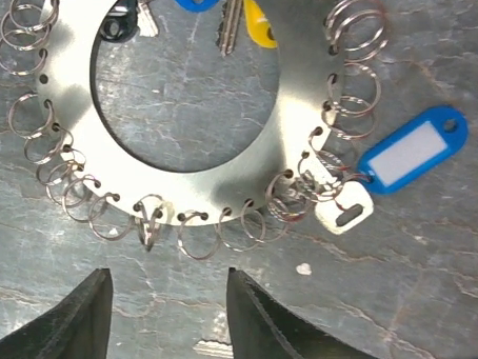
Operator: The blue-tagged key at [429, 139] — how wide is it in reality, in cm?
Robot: Approx. 2.3 cm.
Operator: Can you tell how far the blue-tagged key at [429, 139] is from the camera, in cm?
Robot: Approx. 19.7 cm.
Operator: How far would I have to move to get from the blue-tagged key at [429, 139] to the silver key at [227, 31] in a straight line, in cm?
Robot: Approx. 10.0 cm.
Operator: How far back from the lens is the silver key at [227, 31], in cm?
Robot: Approx. 19.9 cm.
